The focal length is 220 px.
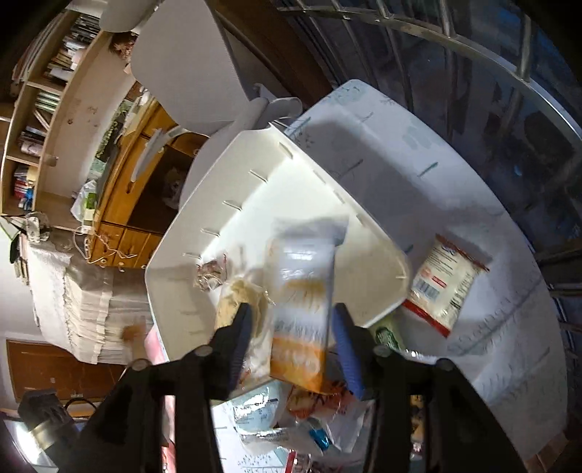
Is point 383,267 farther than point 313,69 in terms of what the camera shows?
No

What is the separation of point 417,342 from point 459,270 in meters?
0.08

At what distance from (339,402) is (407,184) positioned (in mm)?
232

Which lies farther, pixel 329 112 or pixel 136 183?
pixel 136 183

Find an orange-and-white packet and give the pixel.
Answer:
(302, 298)

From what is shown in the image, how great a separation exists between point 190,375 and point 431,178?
0.26m

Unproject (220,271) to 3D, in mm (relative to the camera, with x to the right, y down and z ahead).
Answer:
(-109, 33, 327)

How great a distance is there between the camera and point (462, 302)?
15.9 centimetres

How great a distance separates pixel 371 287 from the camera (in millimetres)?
217

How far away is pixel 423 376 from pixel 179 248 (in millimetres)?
359

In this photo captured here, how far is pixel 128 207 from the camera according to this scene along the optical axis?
85.4cm

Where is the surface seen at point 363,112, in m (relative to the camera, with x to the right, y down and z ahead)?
(0.098, -0.188, 0.250)

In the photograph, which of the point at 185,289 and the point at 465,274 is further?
the point at 185,289

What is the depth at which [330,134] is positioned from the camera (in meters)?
0.27

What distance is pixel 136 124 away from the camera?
0.65 metres

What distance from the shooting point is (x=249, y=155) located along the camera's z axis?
0.27 metres

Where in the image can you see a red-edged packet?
[446,280]

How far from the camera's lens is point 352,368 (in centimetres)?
7.6

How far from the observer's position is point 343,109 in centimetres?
26.5
